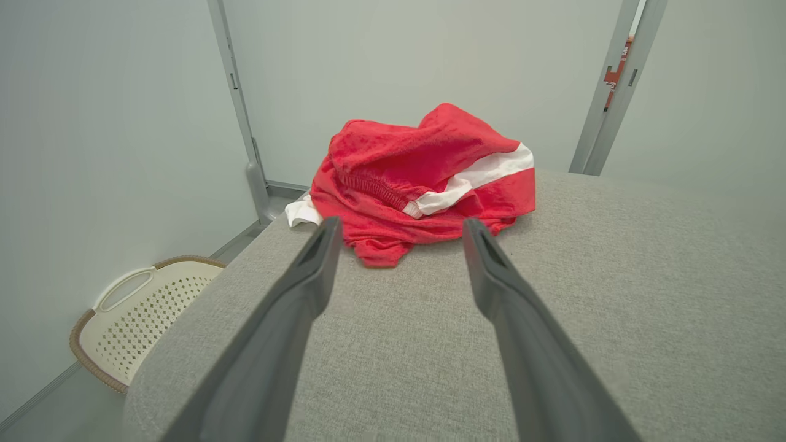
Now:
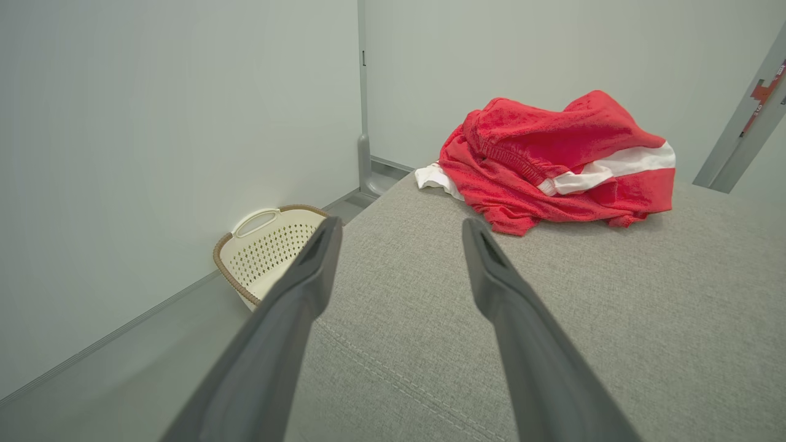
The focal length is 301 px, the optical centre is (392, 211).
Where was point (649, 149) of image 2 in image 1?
[506, 154]
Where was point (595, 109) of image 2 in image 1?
[441, 124]
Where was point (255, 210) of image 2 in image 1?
[123, 273]
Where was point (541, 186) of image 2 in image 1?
[407, 210]
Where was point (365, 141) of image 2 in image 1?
[254, 169]
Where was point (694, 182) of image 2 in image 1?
[569, 168]
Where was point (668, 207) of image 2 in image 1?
[532, 208]
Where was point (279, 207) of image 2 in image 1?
[154, 265]
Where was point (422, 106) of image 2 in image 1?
[314, 124]
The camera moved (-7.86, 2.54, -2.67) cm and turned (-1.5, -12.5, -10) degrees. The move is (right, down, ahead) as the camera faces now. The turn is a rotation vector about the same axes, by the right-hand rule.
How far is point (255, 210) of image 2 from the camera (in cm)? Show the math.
Same point in image 1: (123, 273)
Lens distortion: too large to triangulate
Depth by eye ≈ 65.4 cm
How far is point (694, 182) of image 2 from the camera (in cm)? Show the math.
Same point in image 1: (569, 168)
Lens distortion: too large to triangulate
Depth by eye ≈ 66.0 cm
